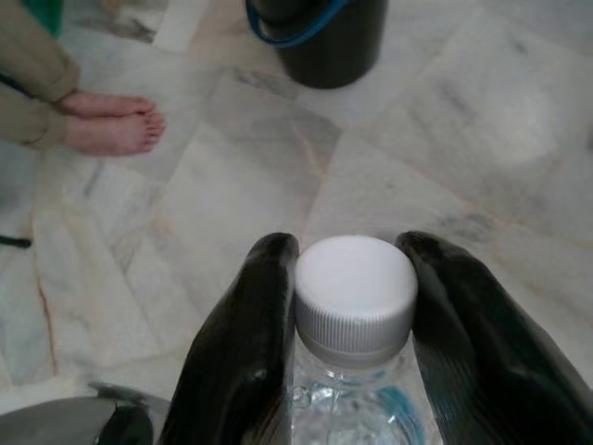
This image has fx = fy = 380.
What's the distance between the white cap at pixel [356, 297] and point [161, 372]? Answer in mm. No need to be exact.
760 millimeters

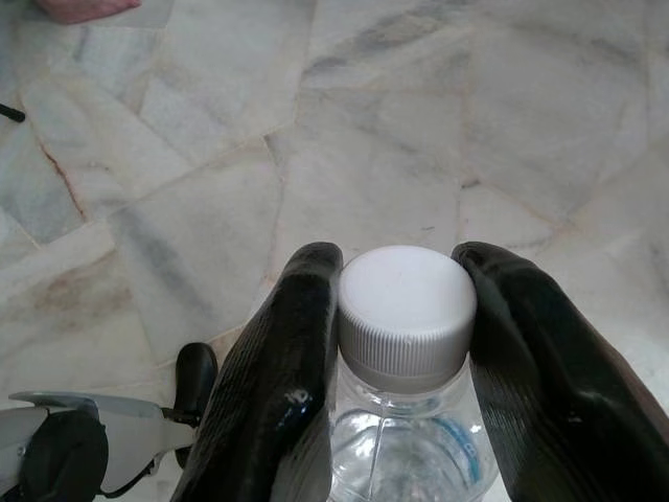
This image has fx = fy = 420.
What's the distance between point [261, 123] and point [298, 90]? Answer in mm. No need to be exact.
100 millimeters

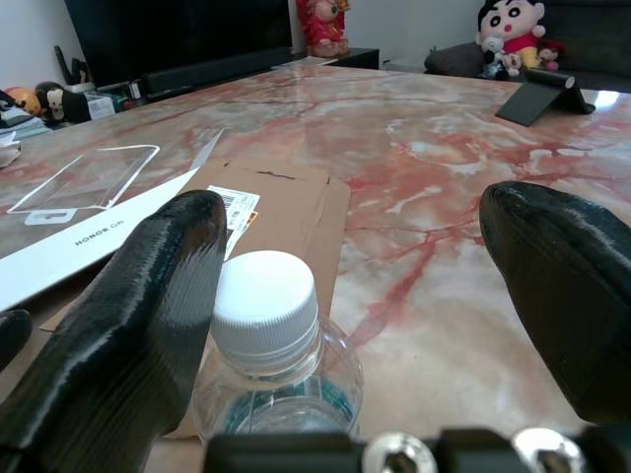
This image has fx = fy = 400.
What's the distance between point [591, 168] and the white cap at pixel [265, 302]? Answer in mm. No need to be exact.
447 millimeters

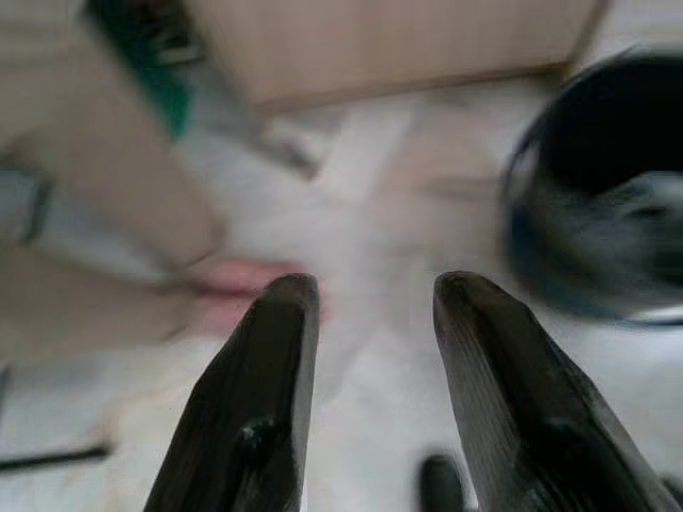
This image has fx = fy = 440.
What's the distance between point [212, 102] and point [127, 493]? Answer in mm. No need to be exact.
721 millimeters

